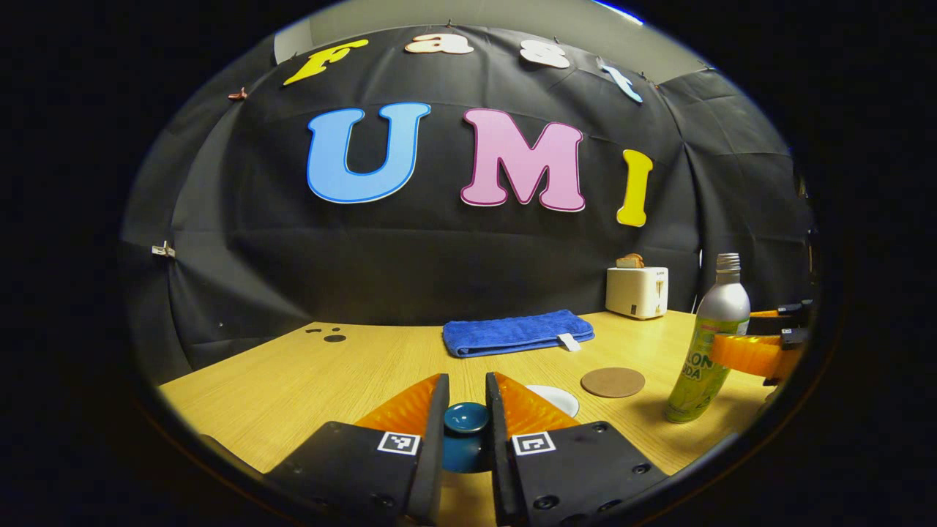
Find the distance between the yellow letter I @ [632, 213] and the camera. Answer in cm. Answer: 63
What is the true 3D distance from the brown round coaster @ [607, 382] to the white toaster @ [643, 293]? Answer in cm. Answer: 42
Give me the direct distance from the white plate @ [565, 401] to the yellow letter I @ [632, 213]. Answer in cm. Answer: 75
